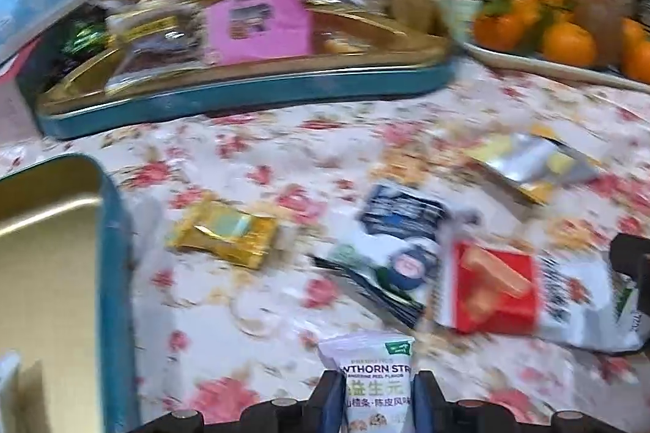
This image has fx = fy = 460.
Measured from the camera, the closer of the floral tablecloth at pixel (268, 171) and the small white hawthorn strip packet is the small white hawthorn strip packet.
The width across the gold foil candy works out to 2.4 centimeters.
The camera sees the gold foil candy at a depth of 19.3 centimeters.
